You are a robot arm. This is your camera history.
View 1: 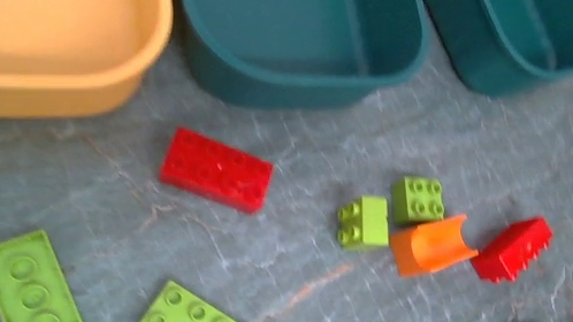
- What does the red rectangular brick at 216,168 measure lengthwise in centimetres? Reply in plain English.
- around 6.4 centimetres
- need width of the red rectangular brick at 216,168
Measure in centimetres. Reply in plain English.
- Approximately 3.5 centimetres.
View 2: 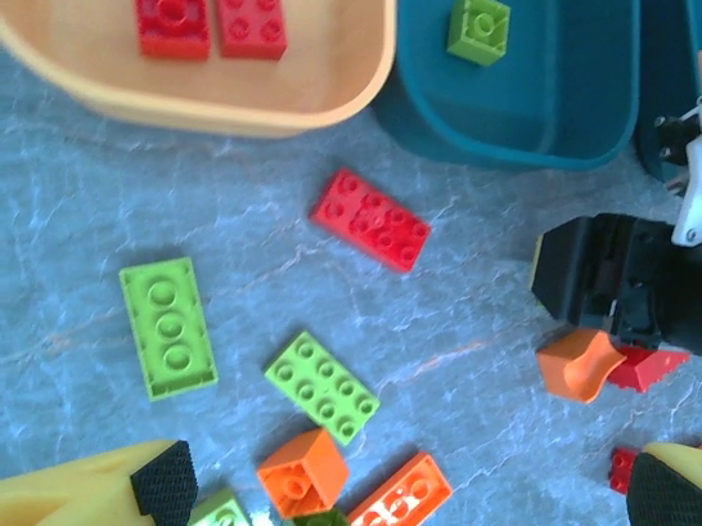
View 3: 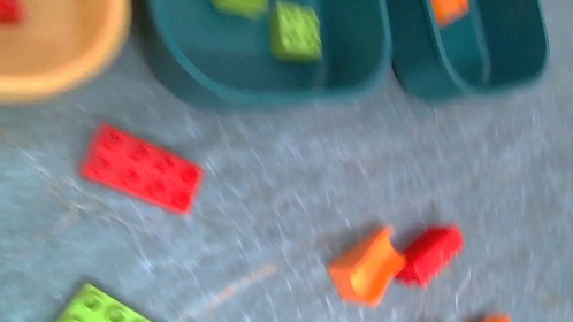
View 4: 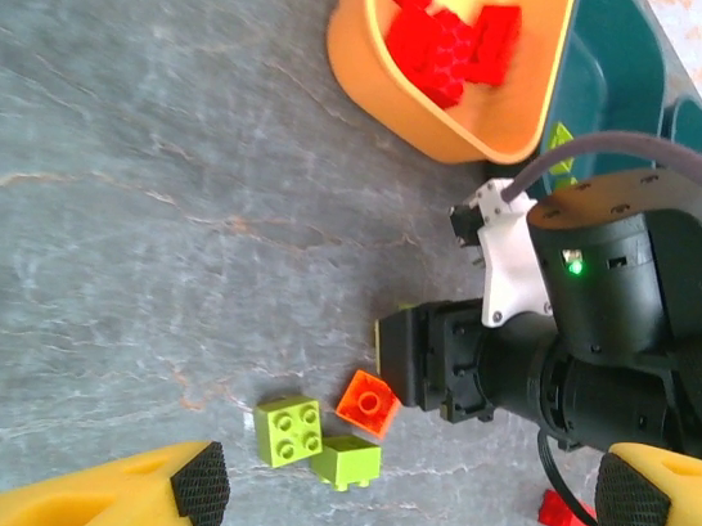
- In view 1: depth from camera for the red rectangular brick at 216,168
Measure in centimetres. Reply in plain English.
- 27.5 centimetres, roughly.
